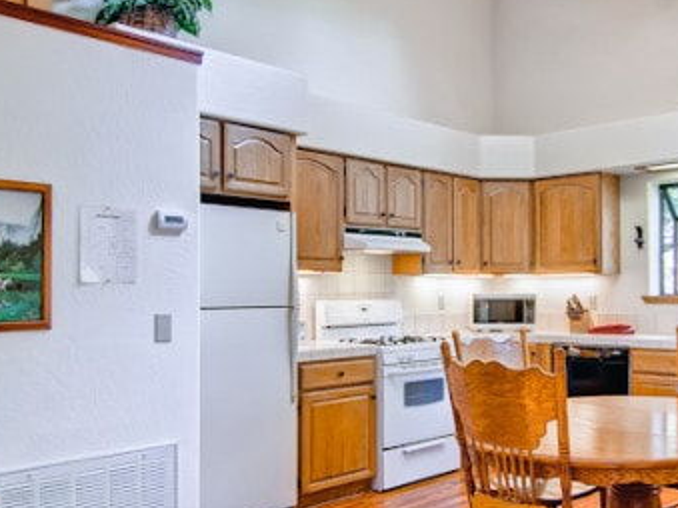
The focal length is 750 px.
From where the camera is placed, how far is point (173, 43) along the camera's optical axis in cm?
322

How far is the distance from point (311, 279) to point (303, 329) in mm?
331

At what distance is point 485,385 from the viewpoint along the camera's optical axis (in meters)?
2.14

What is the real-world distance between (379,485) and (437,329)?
1516 millimetres

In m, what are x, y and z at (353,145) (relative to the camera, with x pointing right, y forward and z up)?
(0.10, 4.79, 0.68)

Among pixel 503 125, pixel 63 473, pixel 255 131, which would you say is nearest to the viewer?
pixel 63 473

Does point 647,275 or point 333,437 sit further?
point 647,275

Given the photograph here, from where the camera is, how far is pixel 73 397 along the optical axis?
113 inches

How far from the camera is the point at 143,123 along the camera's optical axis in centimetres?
311

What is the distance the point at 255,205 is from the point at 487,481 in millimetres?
2279

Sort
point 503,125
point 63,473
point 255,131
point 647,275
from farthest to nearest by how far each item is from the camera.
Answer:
point 503,125 → point 647,275 → point 255,131 → point 63,473

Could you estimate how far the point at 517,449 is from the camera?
2115mm

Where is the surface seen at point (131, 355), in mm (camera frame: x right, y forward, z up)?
(-790, 3033, -394)

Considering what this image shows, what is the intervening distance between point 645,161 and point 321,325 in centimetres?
244

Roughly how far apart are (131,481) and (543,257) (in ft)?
11.7

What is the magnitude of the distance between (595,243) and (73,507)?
150 inches

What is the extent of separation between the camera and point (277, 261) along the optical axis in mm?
4041

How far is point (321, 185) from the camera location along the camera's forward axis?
4.65m

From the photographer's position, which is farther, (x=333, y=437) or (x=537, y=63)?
(x=537, y=63)

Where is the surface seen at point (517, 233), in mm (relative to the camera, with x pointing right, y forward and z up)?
(1350, 5572, 158)

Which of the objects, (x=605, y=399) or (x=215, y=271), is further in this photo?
(x=215, y=271)

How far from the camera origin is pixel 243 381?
12.7 feet

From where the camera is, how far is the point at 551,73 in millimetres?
5950
